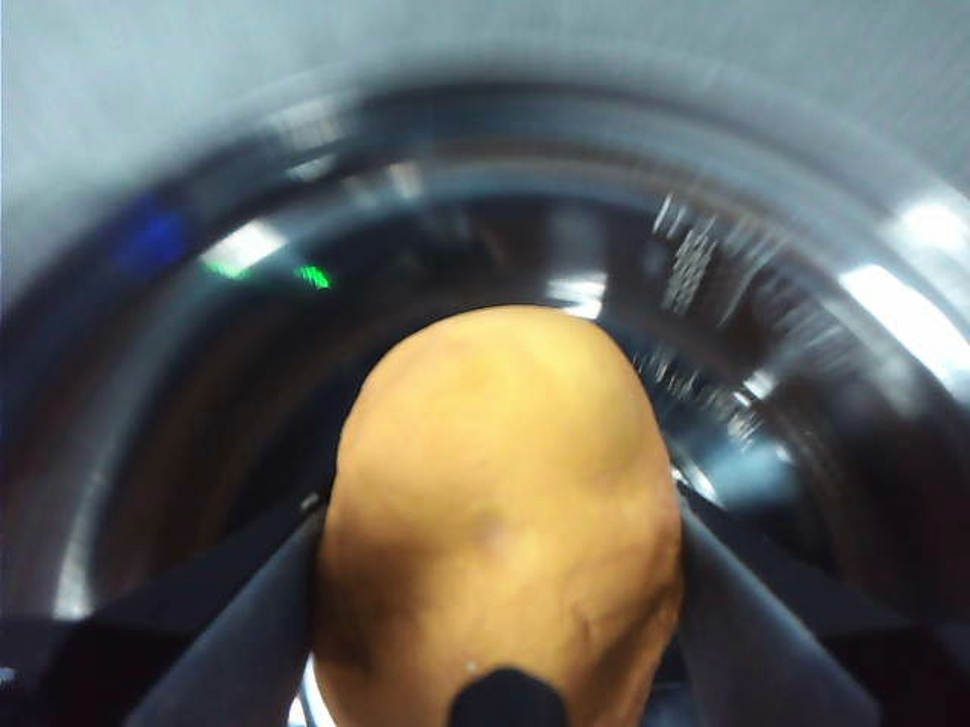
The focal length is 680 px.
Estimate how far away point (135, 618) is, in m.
0.08
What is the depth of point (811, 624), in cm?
8.1
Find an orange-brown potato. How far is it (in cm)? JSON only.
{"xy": [503, 529], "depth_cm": 8.8}
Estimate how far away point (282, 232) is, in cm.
18.1
